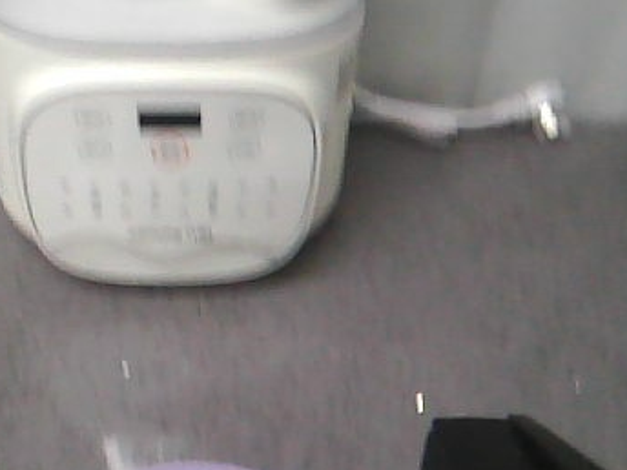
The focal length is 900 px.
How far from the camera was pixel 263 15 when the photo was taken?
1.396 feet

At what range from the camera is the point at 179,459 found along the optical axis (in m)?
0.432

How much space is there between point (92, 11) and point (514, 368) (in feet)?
0.939

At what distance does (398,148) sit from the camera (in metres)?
0.640

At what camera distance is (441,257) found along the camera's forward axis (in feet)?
1.841

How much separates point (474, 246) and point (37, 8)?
299 mm

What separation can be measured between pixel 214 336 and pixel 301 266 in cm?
7.7

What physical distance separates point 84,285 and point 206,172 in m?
0.119

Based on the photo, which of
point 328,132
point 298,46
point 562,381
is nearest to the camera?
point 298,46

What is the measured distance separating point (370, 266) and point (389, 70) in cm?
16.7

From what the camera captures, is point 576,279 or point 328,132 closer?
point 328,132

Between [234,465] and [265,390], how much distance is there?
49 mm

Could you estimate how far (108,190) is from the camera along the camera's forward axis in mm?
447

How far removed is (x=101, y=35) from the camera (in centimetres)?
40.3

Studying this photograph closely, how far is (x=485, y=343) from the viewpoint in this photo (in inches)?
20.13

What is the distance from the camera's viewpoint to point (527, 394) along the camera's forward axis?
0.488m

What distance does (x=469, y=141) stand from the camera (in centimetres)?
65.4

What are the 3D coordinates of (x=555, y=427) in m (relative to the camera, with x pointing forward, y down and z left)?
(0.474, 0.097, -0.120)

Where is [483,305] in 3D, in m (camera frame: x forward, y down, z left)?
(0.534, 0.040, -0.097)

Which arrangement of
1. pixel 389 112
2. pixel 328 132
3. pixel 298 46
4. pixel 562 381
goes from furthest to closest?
pixel 389 112
pixel 562 381
pixel 328 132
pixel 298 46

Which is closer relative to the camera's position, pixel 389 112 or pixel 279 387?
pixel 279 387

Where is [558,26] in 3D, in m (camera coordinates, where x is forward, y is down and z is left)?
(0.641, -0.141, -0.164)

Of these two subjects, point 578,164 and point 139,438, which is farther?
point 578,164
